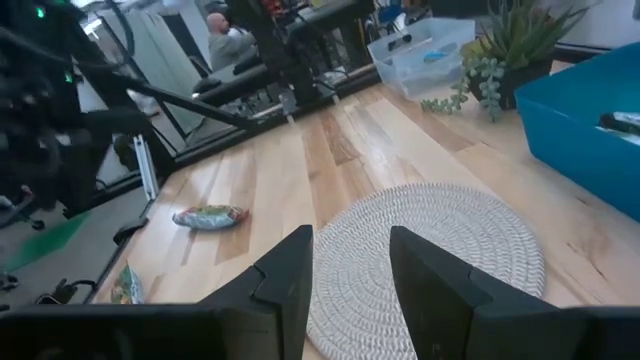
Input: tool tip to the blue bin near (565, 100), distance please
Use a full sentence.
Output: The distance from the fingertips to the blue bin near (565, 100) is 0.330 meters.
